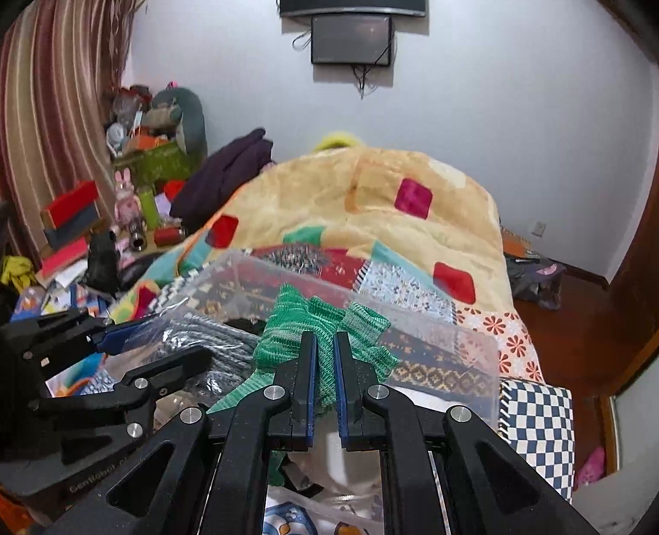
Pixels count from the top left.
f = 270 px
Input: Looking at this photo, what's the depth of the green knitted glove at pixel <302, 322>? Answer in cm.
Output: About 14.2 centimeters
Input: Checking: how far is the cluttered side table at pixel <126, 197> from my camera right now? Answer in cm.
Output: About 81.3 centimeters
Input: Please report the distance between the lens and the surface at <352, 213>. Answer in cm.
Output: About 58.7 centimeters
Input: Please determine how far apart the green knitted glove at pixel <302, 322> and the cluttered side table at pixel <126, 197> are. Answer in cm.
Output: About 108.7 centimeters
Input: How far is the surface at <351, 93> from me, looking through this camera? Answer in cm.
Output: About 116.5 centimeters
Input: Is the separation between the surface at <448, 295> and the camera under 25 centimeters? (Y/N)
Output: N
